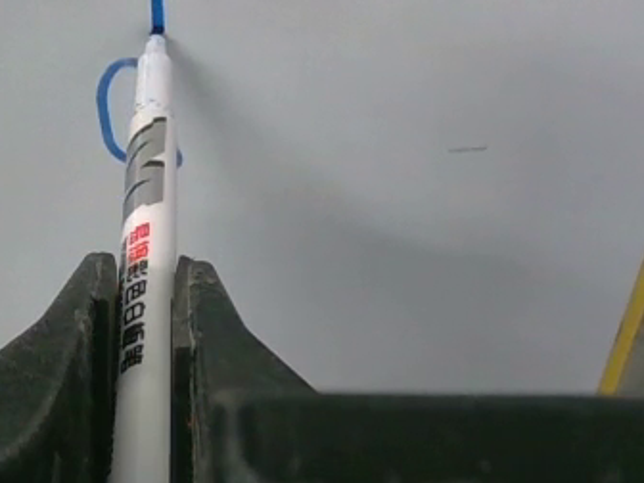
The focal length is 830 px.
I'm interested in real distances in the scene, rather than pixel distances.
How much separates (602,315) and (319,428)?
0.270 m

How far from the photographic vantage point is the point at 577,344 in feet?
0.976

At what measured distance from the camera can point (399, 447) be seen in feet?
0.118

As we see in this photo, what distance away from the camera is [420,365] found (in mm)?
287

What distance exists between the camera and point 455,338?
0.926 feet

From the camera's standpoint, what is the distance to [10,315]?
0.236 metres

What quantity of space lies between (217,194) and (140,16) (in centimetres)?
5.6

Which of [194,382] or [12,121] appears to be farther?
[12,121]

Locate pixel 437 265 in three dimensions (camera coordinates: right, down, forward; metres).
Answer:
(0.033, 0.007, 0.260)

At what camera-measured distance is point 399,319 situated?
271 mm

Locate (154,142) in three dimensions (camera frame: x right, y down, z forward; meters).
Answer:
(-0.033, -0.019, 0.161)

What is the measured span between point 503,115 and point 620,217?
5.8cm

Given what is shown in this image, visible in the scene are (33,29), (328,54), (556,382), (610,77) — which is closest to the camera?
(33,29)

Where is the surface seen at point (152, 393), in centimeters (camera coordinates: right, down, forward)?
(-2.4, 2.1, 11.5)

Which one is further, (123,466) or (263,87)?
(263,87)

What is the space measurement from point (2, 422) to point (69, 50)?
132 mm

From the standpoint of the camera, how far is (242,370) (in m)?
0.095

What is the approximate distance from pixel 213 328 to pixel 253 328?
150 mm

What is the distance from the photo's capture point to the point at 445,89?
221mm

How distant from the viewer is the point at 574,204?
0.256 meters

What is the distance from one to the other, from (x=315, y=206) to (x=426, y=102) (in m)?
0.041

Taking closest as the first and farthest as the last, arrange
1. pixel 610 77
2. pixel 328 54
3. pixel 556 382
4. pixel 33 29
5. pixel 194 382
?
pixel 194 382, pixel 33 29, pixel 328 54, pixel 610 77, pixel 556 382

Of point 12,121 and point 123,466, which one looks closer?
point 123,466
